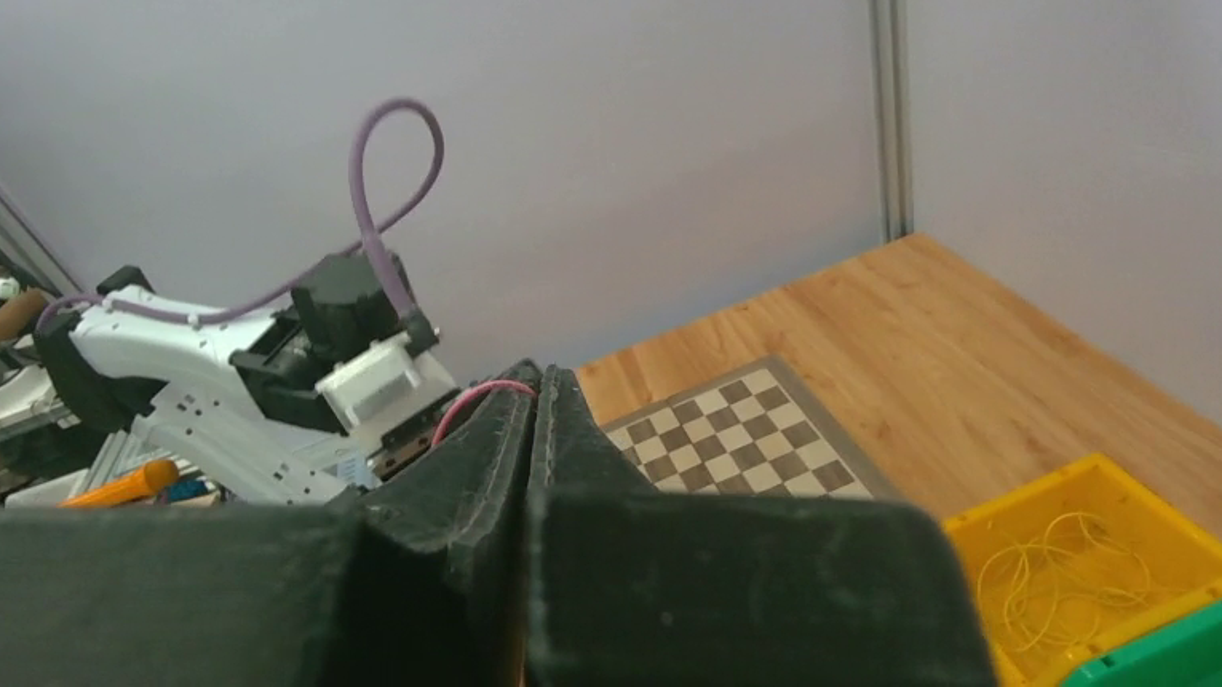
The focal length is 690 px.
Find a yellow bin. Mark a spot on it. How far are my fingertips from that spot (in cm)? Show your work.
Where the fingertips would meet: at (532, 382), depth ≈ 14.9 cm
Yellow bin: at (1091, 566), depth ≈ 54.3 cm
Forward = object depth − fingertip depth = 54.3 − 14.9 = 39.4 cm
Right of the fingertips ≈ 43.2 cm
Down from the fingertips ≈ 19.6 cm
Total distance = √(forward² + right² + down²) = √(39.4² + 43.2² + 19.6²) = 61.7 cm
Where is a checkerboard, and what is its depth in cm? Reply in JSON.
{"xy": [729, 438], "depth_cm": 73.9}
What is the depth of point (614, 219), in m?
0.902
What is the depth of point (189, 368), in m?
0.503
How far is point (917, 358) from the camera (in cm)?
77.6
